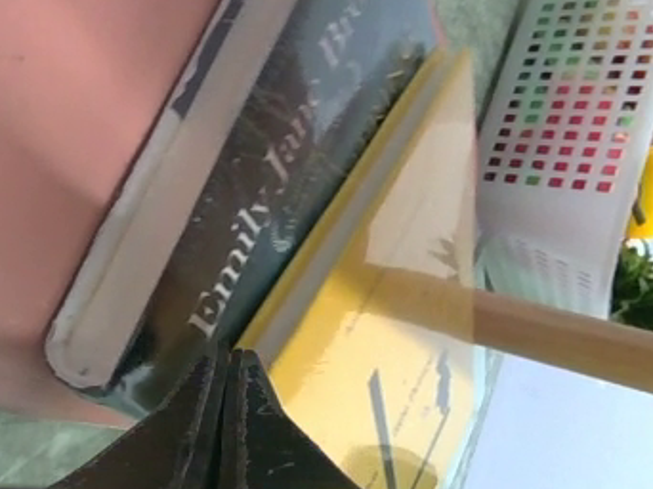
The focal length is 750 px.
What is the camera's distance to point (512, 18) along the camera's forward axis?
0.520 metres

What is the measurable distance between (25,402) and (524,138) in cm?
38.7

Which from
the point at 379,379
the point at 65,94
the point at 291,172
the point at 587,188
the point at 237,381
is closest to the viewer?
the point at 237,381

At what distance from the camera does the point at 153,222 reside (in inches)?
6.08

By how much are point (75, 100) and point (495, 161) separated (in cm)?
37.4

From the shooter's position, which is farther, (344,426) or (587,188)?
(587,188)

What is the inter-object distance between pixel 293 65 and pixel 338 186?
4.5cm

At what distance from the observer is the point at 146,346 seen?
5.85 inches

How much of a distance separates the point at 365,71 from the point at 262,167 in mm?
55

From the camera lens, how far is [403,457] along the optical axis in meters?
0.282

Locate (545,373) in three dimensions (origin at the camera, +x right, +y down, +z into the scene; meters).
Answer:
(0.241, 0.144, 0.848)

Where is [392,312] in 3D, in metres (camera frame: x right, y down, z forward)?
(0.021, 0.022, 0.240)

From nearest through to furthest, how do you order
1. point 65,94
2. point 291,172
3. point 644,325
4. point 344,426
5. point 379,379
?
point 65,94 < point 291,172 < point 344,426 < point 379,379 < point 644,325

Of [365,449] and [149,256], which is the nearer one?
[149,256]

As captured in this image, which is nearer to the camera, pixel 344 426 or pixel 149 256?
pixel 149 256

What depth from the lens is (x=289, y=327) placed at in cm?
17.9

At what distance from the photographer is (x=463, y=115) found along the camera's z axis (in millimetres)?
267

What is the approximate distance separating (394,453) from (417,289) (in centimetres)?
6.1

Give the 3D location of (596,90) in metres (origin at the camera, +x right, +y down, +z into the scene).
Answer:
(0.161, -0.092, 0.465)

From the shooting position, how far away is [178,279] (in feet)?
0.501

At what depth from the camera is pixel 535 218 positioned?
457mm

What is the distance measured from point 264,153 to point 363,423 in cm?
10.2

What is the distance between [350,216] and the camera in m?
0.204
